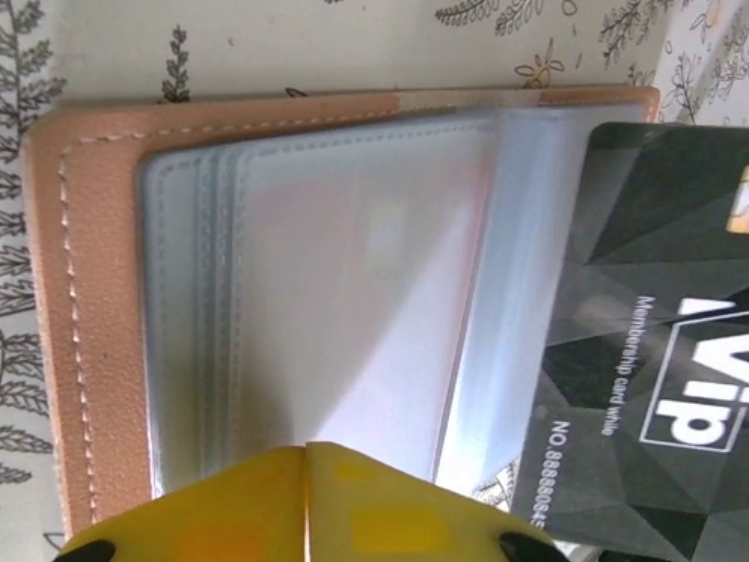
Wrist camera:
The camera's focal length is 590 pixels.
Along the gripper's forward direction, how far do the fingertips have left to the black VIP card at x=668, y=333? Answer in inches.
I'd say 1.1 inches.
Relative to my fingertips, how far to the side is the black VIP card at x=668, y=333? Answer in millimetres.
72 millimetres to the right, more or less.
